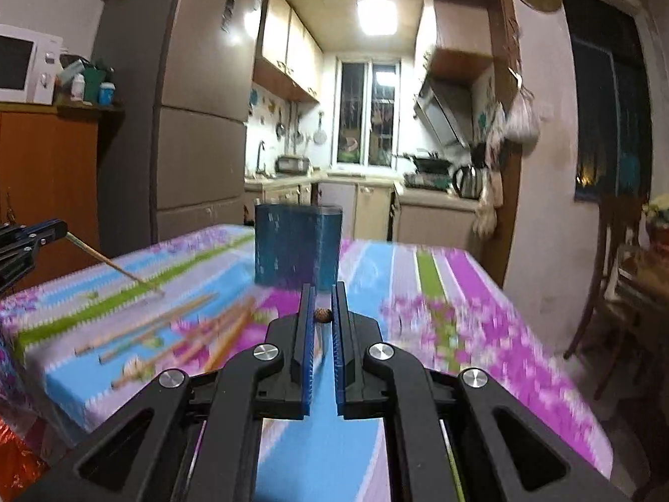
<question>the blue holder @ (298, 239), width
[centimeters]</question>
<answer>14.1 cm</answer>
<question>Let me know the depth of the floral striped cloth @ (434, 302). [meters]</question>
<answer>0.454 m</answer>
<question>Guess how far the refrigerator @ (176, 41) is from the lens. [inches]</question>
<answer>33.4 in</answer>
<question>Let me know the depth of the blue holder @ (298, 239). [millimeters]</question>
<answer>486 mm</answer>
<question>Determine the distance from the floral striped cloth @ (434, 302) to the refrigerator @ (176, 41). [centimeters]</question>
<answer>106.5 cm</answer>
